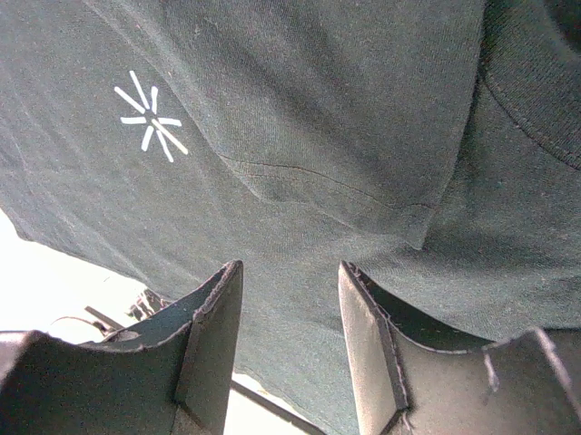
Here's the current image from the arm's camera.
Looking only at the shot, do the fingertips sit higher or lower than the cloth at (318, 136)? Lower
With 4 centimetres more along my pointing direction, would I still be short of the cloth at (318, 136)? No
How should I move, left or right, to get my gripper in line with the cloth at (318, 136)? Right
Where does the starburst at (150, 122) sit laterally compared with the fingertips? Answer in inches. 3 inches left
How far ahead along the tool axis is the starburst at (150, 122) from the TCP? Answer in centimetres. Roughly 9 centimetres
